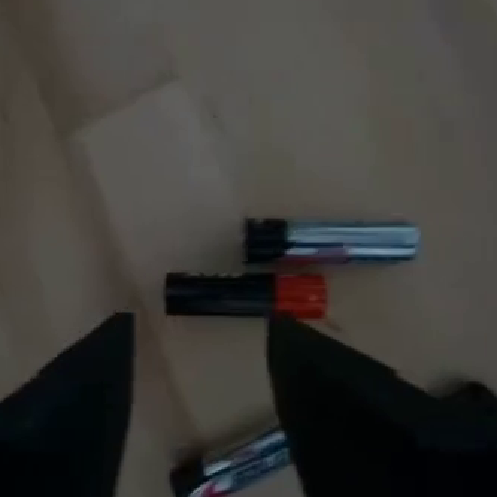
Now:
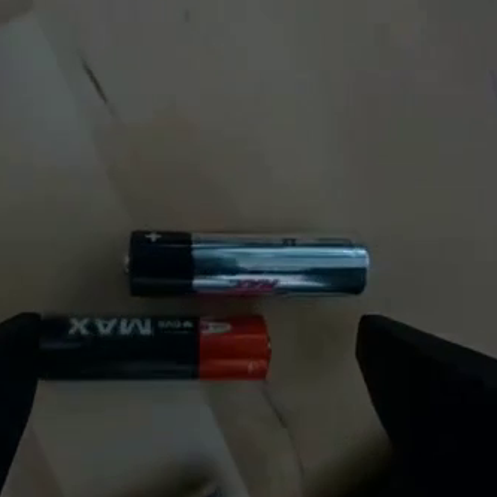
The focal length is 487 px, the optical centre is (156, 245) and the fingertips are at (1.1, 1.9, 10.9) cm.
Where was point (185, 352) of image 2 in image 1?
[269, 298]
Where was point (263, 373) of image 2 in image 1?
[322, 314]
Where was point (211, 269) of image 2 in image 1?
[300, 243]
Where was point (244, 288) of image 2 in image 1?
[323, 256]
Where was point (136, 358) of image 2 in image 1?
[238, 302]
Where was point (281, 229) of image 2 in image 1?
[354, 214]
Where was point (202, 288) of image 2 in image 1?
[292, 256]
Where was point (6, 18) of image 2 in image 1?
[161, 86]
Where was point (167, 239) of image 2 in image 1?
[271, 223]
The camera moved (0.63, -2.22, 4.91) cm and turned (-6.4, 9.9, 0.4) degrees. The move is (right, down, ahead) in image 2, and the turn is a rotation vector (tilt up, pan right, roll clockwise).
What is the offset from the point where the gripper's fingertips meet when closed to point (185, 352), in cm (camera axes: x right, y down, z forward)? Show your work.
Same point in image 1: (269, 298)
Lens distortion: small
With the camera's turn undone = (269, 298) rotated by (6.4, -9.9, -0.4) degrees = (183, 242)
Parallax in y = 242 - 352 = -110 px
Pixels from centre = 242 - 245 = -3 px
Depth = (focal length * move down - pixels from centre * move ahead) / parallax = (487 * (-2.22) - (-3) * 4.91) / (-110) = (-1081.14 - (-14.73)) / (-110) = -1066.41 / (-110) = 9.7 cm
Right of the camera = (x - centre x) * depth / focal length = (185 - 156) * 9.7 / 487 = 0.6 cm
Down from the camera = (y - centre y) * depth / focal length = (352 - 245) * 9.7 / 487 = 2.1 cm
From the fingertips = (right, down, depth) - fingertips = (0.6, 2.1, 9.7) - (1.1, 1.9, 10.9) = (-0.5, 0.2, -1.2) cm
If I closed now, would that point be between the fingertips? yes
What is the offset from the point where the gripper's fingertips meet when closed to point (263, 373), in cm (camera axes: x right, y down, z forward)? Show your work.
Same point in image 1: (322, 314)
Lens distortion: small
With the camera's turn undone = (322, 314) rotated by (6.4, -9.9, -0.4) degrees = (232, 256)
Parallax in y = 256 - 373 = -117 px
Pixels from centre = 256 - 245 = 11 px
Depth = (focal length * move down - pixels from centre * move ahead) / parallax = (487 * (-2.22) - 11 * 4.91) / (-117) = (-1081.14 - 54.01) / (-117) = -1135.15 / (-117) = 9.7 cm
Right of the camera = (x - centre x) * depth / focal length = (263 - 156) * 9.7 / 487 = 2.1 cm
Down from the camera = (y - centre y) * depth / focal length = (373 - 245) * 9.7 / 487 = 2.5 cm
From the fingertips = (right, down, depth) - fingertips = (2.1, 2.5, 9.7) - (1.1, 1.9, 10.9) = (1.0, 0.6, -1.2) cm
If I closed now, would that point be between the fingertips? yes
